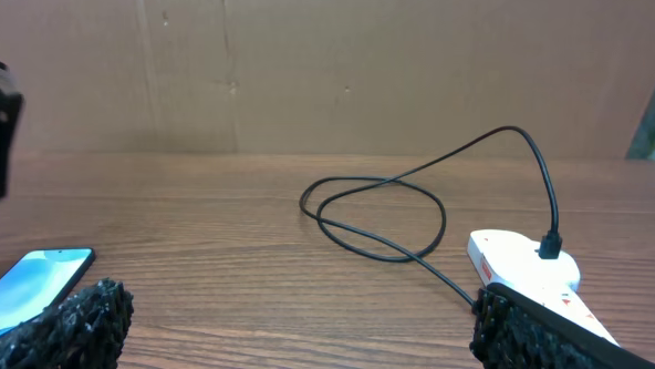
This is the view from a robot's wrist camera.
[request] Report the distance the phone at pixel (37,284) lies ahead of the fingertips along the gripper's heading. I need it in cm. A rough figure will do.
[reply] 19cm or so.
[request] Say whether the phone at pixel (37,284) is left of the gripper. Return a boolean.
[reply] true
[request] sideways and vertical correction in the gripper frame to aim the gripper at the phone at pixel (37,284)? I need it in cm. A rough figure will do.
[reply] It's 26cm to the left and 17cm down in the gripper's frame.
